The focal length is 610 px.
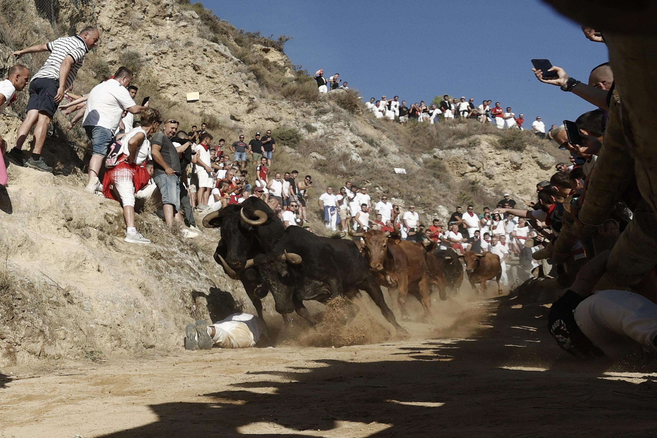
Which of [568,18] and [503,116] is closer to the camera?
[568,18]

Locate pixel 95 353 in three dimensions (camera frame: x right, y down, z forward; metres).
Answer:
(-2.71, 1.56, 7.14)

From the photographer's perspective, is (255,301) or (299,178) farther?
(299,178)

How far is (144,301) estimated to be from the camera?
8406 millimetres

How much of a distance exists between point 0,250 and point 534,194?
137 feet

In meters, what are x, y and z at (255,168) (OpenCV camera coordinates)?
(-2.87, -1.98, 24.16)

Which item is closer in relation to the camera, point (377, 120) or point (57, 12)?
point (57, 12)

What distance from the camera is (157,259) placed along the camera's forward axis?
9.66m

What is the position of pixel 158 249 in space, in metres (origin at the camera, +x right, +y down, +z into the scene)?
(-2.73, 0.49, 9.87)

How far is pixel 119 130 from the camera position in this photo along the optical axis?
36.7 feet

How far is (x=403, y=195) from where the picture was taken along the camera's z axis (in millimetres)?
33750

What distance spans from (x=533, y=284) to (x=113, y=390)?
37.3 ft

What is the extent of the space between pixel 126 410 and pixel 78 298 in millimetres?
4045

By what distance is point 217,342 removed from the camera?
8.31 metres

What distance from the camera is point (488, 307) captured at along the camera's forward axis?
15.1 m

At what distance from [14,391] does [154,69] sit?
30348mm

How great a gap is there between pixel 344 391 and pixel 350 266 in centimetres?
586

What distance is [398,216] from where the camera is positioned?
2177cm

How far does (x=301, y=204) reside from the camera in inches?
813

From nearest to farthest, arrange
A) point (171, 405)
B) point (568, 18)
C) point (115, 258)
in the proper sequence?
point (568, 18) → point (171, 405) → point (115, 258)

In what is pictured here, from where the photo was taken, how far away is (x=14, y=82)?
8555mm

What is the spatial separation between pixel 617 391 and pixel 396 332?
640cm

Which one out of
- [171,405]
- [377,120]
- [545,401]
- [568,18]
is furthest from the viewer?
[377,120]
